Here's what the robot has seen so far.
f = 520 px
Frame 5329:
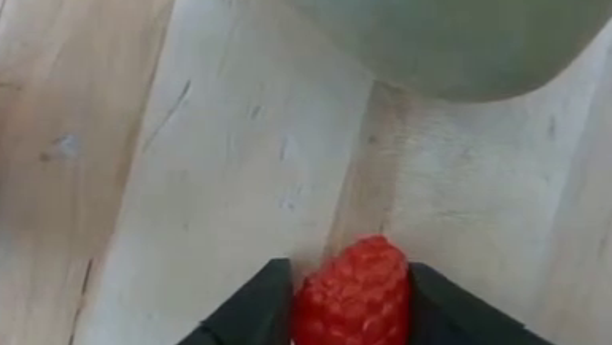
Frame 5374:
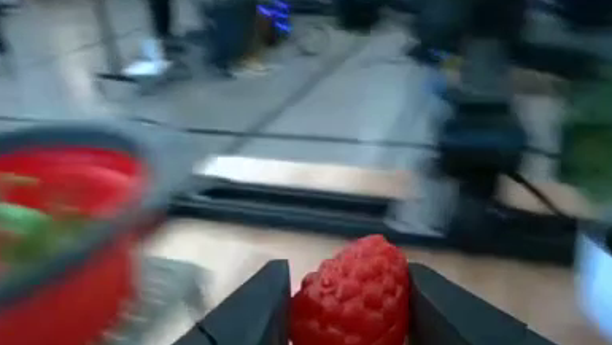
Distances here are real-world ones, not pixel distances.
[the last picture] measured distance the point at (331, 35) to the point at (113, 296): 513.4 cm
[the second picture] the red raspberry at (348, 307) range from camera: 9.2 cm
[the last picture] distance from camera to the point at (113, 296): 24.9 cm
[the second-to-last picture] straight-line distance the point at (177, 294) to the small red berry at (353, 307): 3.8 cm
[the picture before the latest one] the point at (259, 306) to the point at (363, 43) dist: 4.3 cm
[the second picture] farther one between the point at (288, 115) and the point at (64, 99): the point at (64, 99)
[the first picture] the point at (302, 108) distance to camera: 10.5 cm
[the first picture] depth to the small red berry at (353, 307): 9.4 cm
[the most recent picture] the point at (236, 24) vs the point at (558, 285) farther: the point at (236, 24)
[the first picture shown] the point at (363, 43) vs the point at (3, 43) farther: the point at (3, 43)
